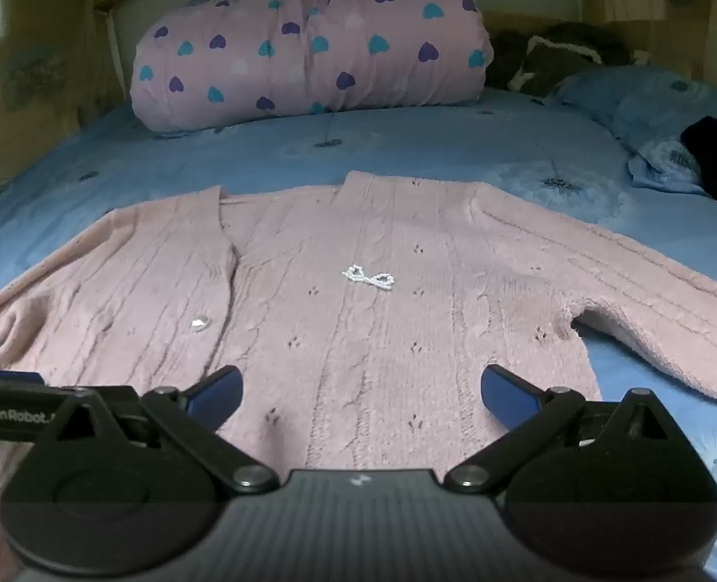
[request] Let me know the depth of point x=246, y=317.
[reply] 235 millimetres
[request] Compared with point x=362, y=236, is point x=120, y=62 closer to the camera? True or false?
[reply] false
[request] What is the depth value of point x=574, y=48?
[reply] 783 millimetres
